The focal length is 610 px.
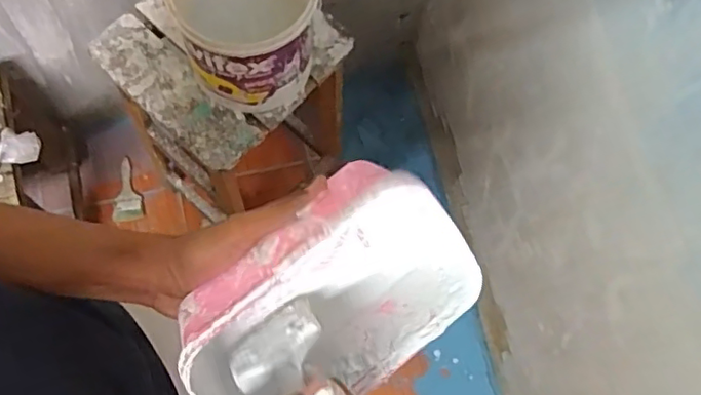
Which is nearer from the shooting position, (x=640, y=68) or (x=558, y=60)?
(x=640, y=68)

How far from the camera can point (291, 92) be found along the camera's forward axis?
853mm

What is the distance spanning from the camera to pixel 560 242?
98.5 centimetres

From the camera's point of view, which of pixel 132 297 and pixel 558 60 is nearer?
pixel 132 297

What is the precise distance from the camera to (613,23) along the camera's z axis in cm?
76.1

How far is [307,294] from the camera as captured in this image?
1.456 ft

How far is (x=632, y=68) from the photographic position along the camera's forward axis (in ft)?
2.431

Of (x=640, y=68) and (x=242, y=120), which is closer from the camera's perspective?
(x=640, y=68)

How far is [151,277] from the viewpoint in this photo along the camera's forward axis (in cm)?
40.6

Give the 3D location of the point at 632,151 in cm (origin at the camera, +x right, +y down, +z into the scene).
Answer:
(34.3, -5.7, 77.8)

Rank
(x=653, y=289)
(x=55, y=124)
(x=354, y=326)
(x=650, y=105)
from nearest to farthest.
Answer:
1. (x=354, y=326)
2. (x=650, y=105)
3. (x=653, y=289)
4. (x=55, y=124)

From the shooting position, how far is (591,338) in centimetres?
96.2

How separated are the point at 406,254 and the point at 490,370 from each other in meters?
1.110

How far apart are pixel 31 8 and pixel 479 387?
4.054ft

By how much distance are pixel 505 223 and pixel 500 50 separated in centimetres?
33.0

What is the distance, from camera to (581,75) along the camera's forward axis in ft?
2.738

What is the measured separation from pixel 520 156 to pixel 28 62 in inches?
38.49

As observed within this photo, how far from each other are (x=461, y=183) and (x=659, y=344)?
620mm

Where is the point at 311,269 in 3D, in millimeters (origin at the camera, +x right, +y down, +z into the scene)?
(-29, 52, 442)

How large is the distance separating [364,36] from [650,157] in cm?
80.7

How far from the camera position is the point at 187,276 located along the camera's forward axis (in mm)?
400

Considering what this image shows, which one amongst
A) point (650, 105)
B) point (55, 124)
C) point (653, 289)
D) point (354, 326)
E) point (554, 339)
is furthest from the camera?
point (55, 124)

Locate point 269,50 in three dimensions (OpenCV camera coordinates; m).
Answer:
(-0.094, -0.170, 0.701)
